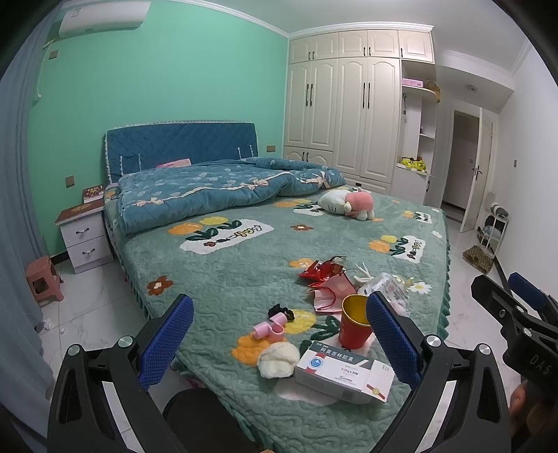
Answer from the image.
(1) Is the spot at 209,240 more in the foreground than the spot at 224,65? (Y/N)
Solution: Y
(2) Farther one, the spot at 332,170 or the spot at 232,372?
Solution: The spot at 332,170 is further.
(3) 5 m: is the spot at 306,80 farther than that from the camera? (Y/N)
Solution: N
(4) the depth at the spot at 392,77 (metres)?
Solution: The spot at 392,77 sits about 1.63 m away.
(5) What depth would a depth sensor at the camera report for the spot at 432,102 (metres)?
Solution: Estimated at 1.77 m.
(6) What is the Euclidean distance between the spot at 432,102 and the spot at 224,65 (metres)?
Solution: Straight line: 2.59 m.
